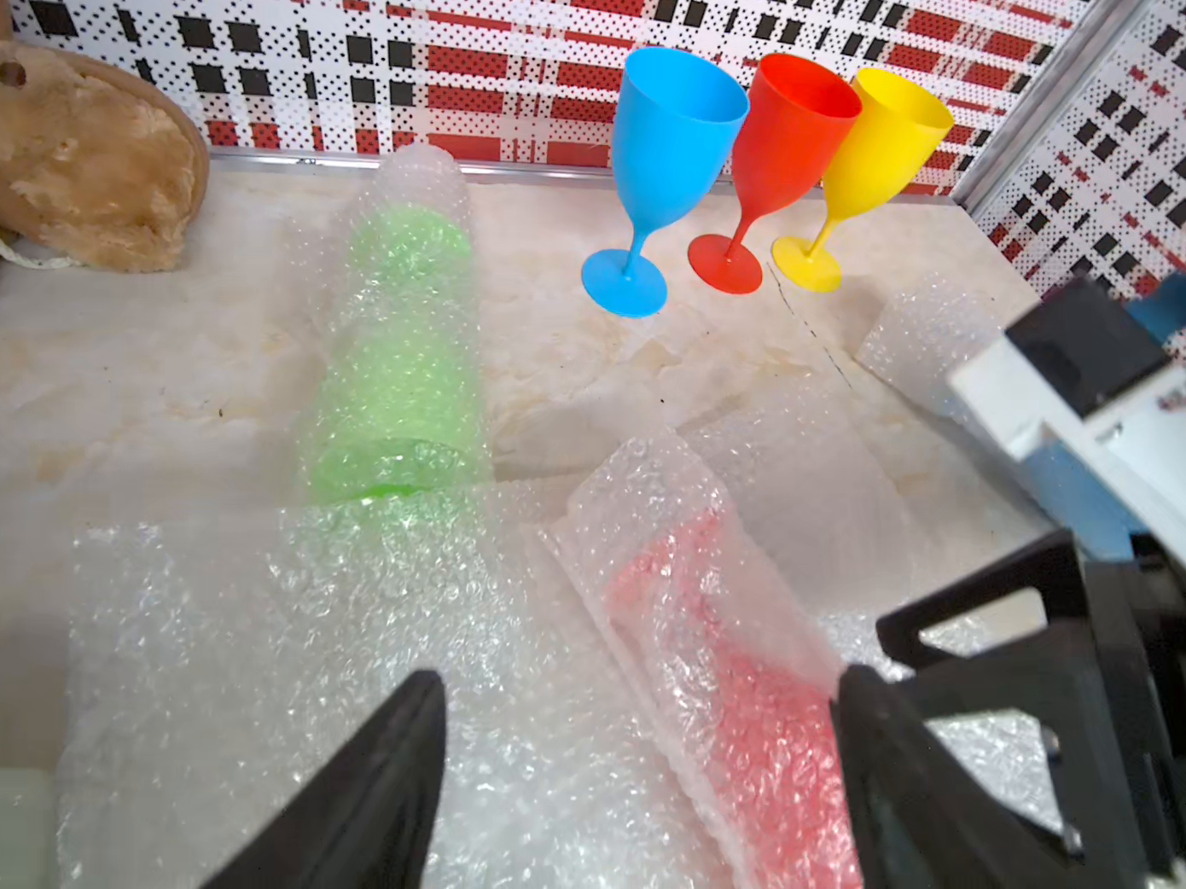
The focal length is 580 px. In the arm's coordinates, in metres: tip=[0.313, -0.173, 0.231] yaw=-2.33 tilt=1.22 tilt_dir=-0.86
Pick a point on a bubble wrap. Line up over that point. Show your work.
Bubble wrap: pixel (301, 578)
Where the gripper would land: (501, 836)
Gap right in the image ≈ -0.092 m
Gap up in the image ≈ 0.063 m
Image right, in the arm's axes = (cos(yaw), sin(yaw)) = (cos(-2.33), sin(-2.33)) = (-0.688, -0.725)
Image up, in the arm's axes = (-sin(yaw), cos(yaw)) = (0.725, -0.688)
Move = gap right × image right + gap up × image up = -0.092 × (-0.688, -0.725) + 0.063 × (0.725, -0.688) = (0.109, 0.023) m
New position = tip + move = (0.313, -0.173) + (0.109, 0.023) = (0.422, -0.150) m
Distance to move = √(0.109² + 0.023²) = 0.111 m
Lined up before the move (within 0.02 m)? 0.111 ≥ 0.02, so no
